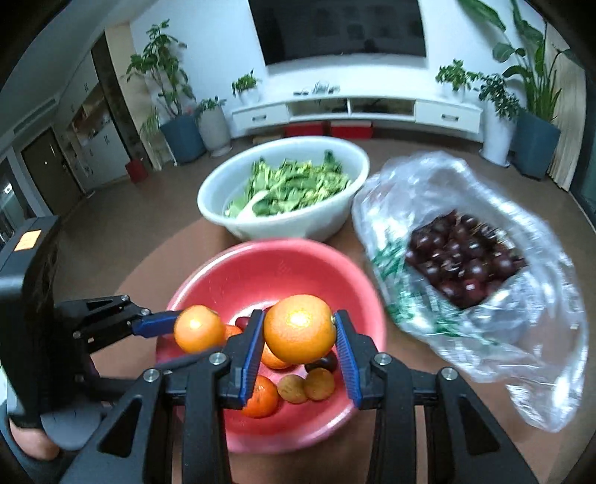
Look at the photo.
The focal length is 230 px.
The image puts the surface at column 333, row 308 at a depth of 21.2 cm.
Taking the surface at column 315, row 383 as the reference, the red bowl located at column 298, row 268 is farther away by 7.5 cm.
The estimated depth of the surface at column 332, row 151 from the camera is 33.9 cm.
